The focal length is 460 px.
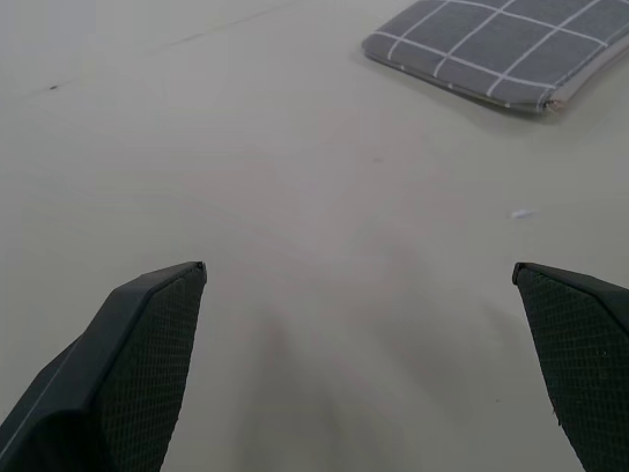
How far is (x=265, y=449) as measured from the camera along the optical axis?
0.411 ft

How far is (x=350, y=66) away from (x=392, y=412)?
0.636 ft

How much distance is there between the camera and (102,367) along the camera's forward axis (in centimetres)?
6.0

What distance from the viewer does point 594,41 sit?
0.210 m

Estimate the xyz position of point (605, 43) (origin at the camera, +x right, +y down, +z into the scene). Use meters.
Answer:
(0.134, -0.089, 0.208)

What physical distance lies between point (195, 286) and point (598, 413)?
0.075 m

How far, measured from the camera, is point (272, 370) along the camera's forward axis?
0.140m

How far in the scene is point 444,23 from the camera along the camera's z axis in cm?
24.8

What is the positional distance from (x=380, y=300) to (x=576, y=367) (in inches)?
3.05

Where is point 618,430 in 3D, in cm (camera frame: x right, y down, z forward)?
(4.5, 2.9, 6.7)

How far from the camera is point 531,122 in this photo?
0.670 feet

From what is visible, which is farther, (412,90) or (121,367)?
(412,90)

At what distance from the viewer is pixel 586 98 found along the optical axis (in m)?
0.209

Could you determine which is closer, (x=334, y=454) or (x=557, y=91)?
(x=334, y=454)

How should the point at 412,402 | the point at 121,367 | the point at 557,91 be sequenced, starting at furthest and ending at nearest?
1. the point at 557,91
2. the point at 412,402
3. the point at 121,367

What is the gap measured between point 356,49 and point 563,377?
231mm

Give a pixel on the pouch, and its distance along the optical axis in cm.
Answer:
(531,31), 22.3 cm

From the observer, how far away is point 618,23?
0.708 feet
